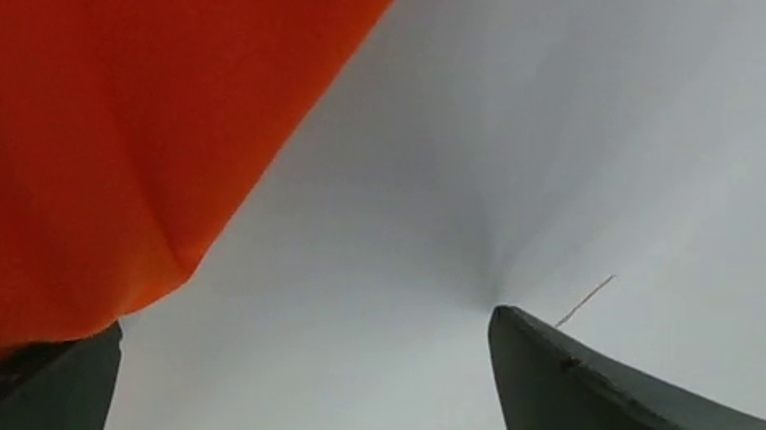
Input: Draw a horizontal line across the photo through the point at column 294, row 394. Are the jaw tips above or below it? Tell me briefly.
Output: In the photo, the jaw tips are above the point at column 294, row 394.
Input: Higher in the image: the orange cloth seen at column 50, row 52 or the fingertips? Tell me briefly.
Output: The orange cloth seen at column 50, row 52 is higher in the image.
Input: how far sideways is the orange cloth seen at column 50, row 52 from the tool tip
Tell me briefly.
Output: That's 3.7cm left.
